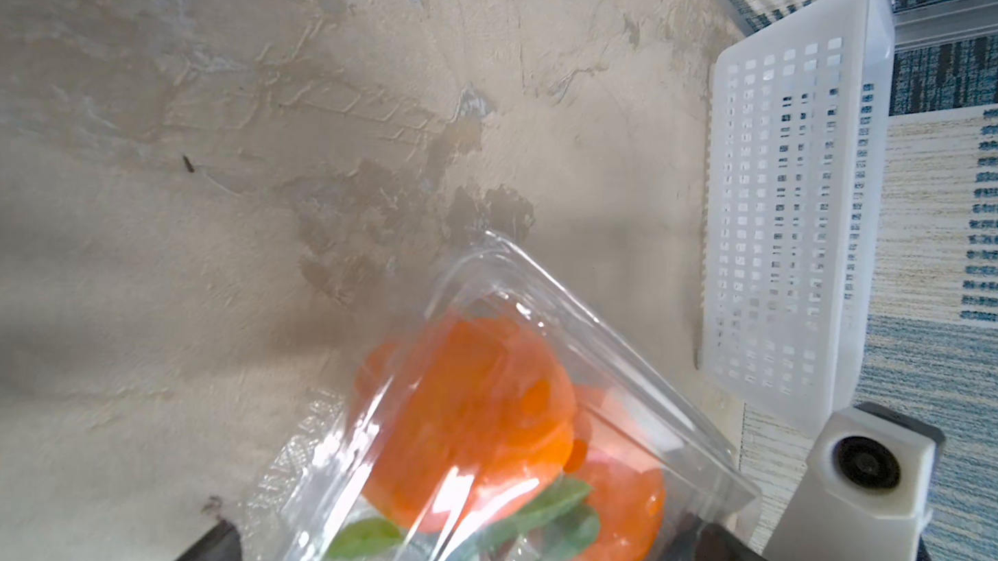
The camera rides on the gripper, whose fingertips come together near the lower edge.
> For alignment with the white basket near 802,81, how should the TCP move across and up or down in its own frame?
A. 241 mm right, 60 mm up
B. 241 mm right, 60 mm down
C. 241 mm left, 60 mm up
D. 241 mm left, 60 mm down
A
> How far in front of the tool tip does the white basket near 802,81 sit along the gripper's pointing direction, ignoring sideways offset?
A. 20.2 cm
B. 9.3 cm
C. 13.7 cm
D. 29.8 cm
D
